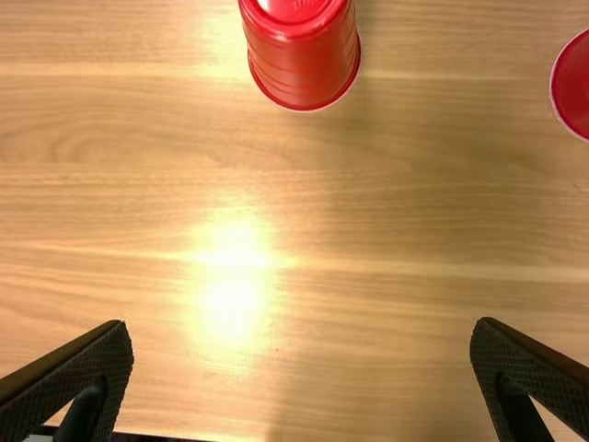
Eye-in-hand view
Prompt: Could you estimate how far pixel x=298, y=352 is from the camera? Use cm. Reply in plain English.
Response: From the viewpoint of this photo, pixel x=298, y=352 is 32.8 cm away.

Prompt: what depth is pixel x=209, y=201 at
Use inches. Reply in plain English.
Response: The camera sees pixel x=209, y=201 at a depth of 12.7 in.

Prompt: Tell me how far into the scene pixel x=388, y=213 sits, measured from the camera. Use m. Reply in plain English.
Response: Looking through the camera, pixel x=388, y=213 is about 0.312 m away.

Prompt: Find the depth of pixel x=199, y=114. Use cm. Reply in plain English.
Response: Measured from the camera, pixel x=199, y=114 is 31.6 cm away.

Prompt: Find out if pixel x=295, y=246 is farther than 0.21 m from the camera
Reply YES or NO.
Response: YES

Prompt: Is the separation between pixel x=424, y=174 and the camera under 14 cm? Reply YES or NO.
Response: NO

